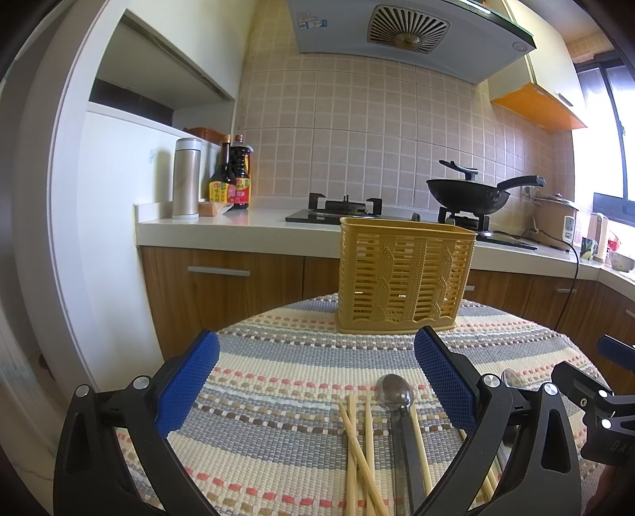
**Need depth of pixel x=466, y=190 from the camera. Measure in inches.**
23.9in

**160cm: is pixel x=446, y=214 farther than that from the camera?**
no

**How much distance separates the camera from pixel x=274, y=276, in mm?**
472mm

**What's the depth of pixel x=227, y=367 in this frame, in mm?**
241mm

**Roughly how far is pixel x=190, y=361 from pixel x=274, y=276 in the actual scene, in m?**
0.394m

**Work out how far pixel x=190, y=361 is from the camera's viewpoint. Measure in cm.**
7.9cm

